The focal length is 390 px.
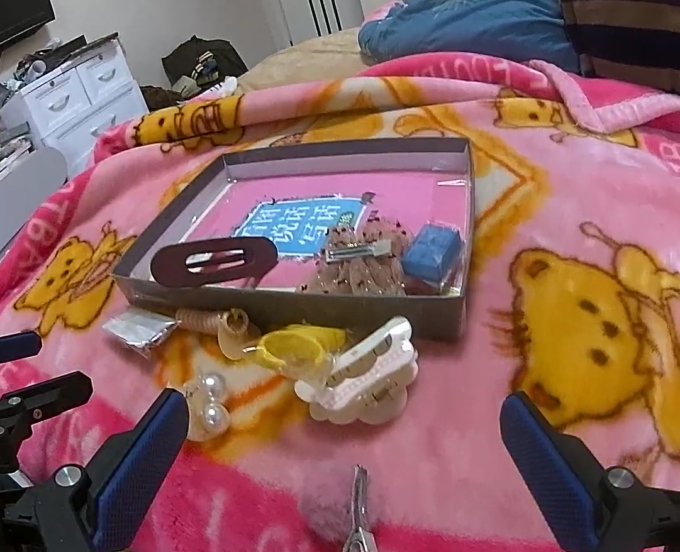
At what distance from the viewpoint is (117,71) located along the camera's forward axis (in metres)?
1.297

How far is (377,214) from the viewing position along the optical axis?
1.146ft

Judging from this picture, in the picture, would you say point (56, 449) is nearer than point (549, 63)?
Yes

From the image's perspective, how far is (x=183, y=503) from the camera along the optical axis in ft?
0.631

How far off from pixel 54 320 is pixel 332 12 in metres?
3.296

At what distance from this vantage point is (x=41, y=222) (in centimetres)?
45.3

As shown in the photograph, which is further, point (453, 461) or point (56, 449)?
point (56, 449)

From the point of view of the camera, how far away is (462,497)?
0.163 meters

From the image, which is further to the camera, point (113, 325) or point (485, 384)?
point (113, 325)

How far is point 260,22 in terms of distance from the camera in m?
2.773

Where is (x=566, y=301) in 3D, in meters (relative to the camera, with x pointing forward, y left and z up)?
(0.234, -0.157, -0.017)

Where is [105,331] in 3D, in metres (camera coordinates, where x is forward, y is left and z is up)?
(0.294, 0.208, -0.047)

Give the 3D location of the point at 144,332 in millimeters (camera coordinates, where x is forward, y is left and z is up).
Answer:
(276, 155, -43)

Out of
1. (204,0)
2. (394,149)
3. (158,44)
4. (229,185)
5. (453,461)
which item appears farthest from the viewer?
(204,0)

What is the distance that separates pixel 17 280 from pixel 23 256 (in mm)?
40

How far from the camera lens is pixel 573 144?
371 millimetres

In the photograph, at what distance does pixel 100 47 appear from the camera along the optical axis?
1179mm

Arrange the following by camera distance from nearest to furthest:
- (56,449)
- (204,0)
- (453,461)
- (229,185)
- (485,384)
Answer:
(453,461)
(485,384)
(56,449)
(229,185)
(204,0)

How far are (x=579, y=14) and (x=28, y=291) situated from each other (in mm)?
899

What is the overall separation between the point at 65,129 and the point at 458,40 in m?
1.385

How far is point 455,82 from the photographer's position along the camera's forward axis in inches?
19.61

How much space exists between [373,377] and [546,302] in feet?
0.439

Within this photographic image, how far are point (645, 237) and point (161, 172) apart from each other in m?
0.641
